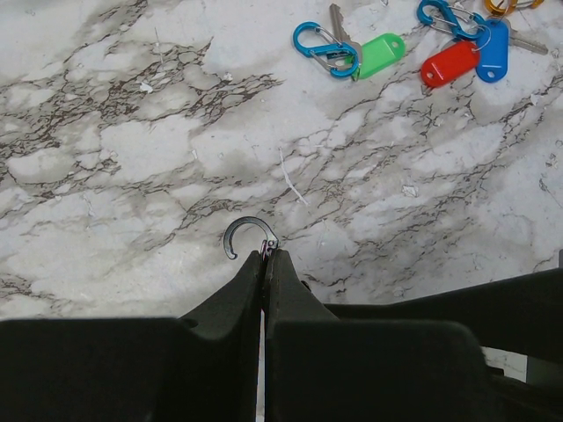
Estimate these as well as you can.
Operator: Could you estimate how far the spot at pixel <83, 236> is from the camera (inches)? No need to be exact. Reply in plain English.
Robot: The camera sees the spot at pixel <83, 236> at a depth of 8 in.
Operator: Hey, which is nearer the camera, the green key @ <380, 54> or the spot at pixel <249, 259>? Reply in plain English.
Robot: Of the green key @ <380, 54> and the spot at pixel <249, 259>, the one in front from the camera's view is the spot at pixel <249, 259>.
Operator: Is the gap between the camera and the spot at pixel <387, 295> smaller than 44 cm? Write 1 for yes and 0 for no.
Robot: 1
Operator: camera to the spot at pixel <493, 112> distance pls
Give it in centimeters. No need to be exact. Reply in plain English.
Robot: The estimated depth of the spot at pixel <493, 112> from the camera is 25 cm.
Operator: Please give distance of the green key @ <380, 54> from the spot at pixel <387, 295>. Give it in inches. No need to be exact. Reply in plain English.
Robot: Measured in 3D, the distance from the green key @ <380, 54> to the spot at pixel <387, 295> is 7 in.
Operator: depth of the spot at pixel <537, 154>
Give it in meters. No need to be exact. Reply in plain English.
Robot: From where the picture was taken, the spot at pixel <537, 154> is about 0.25 m away.
